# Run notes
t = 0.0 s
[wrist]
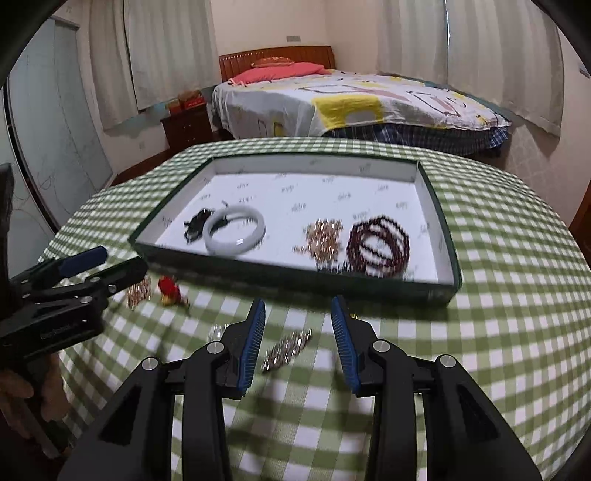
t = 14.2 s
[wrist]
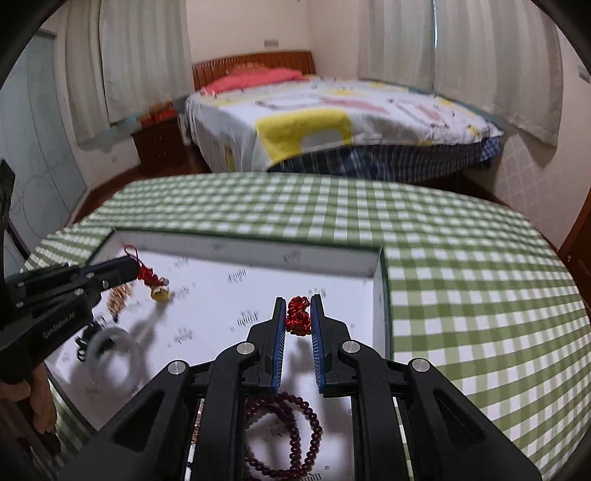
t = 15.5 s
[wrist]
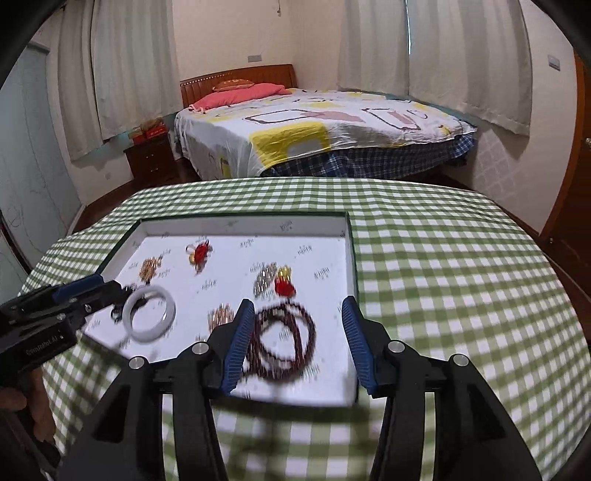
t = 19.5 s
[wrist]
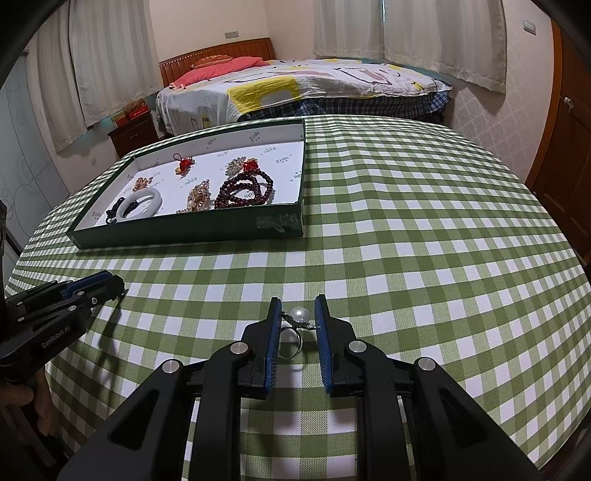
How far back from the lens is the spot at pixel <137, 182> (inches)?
about 11.0 inches
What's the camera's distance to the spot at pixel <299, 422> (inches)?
about 3.8 inches
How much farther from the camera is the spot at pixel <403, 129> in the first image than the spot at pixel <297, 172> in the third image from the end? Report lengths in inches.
6.1 inches
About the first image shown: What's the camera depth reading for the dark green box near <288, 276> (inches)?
about 6.7 inches
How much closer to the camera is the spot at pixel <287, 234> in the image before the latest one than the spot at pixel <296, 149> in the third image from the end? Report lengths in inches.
5.3 inches
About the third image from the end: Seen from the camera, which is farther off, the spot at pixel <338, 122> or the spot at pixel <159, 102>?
the spot at pixel <159, 102>
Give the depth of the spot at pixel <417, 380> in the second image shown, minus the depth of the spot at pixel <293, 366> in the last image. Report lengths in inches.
-2.5 inches
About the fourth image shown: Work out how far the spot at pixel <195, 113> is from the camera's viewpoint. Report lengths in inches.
about 27.8 inches
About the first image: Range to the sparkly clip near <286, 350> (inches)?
about 5.9 inches
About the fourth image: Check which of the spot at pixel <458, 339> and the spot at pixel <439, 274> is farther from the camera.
the spot at pixel <439, 274>
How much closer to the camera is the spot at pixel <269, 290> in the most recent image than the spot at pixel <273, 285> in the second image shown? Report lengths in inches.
1.7 inches
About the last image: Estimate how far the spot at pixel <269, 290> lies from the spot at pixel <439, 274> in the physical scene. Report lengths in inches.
about 5.0 inches
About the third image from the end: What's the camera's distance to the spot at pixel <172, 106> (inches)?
about 61.1 inches
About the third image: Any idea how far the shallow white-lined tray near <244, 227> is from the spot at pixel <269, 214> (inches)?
about 1.6 inches
